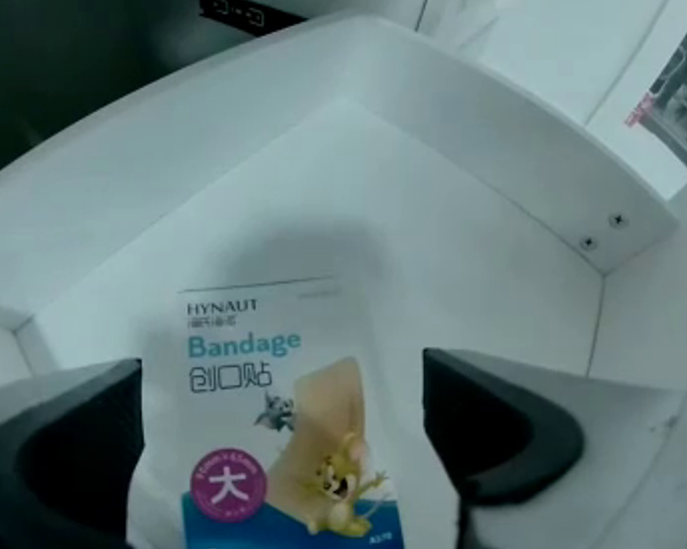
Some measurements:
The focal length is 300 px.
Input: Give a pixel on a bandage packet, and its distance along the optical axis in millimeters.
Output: (x=274, y=438), 144 millimetres
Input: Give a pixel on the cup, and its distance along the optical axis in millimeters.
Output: I don't see the cup anywhere in the frame.
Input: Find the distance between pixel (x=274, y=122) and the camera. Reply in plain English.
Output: The camera is 203 millimetres from pixel (x=274, y=122).
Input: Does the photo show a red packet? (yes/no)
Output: no
